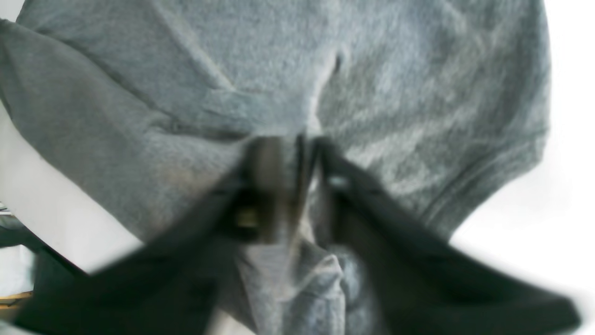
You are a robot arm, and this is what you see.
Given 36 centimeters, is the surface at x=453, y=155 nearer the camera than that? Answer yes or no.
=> yes
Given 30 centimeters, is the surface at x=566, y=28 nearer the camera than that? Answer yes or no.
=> yes
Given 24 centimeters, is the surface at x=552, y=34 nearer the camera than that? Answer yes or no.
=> yes
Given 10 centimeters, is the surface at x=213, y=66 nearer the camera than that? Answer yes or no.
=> no
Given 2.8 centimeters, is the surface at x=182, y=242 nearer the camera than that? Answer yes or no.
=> no
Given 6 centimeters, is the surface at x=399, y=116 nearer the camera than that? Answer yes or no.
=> no
